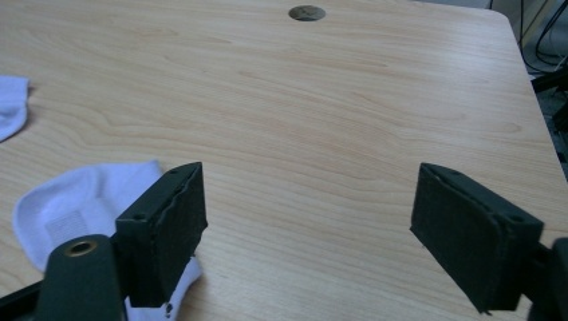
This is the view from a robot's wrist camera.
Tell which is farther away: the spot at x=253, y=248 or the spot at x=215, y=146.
the spot at x=215, y=146
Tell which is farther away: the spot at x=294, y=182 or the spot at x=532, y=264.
the spot at x=294, y=182
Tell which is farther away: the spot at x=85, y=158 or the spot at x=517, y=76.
the spot at x=517, y=76
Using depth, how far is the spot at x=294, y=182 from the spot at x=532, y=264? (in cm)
14.9 cm
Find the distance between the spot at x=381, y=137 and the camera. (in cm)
23.1 cm
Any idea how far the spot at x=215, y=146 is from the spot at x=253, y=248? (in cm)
9.1 cm
